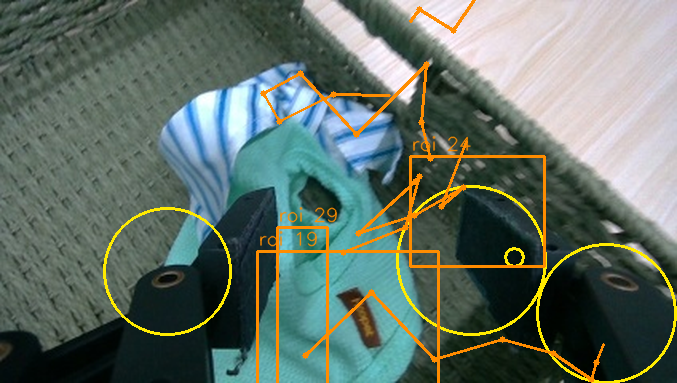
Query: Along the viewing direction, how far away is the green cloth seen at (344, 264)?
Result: I'd say 19 cm.
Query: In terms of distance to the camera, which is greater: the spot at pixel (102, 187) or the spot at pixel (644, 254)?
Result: Probably the spot at pixel (102, 187).
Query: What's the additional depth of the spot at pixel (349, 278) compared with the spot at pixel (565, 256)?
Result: About 12 cm further away.
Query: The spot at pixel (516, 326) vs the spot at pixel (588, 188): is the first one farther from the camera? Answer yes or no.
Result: no
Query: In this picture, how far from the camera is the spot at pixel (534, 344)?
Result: Depth: 7 cm.
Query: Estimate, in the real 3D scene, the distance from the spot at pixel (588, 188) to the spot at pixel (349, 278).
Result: Best guess: 12 cm.
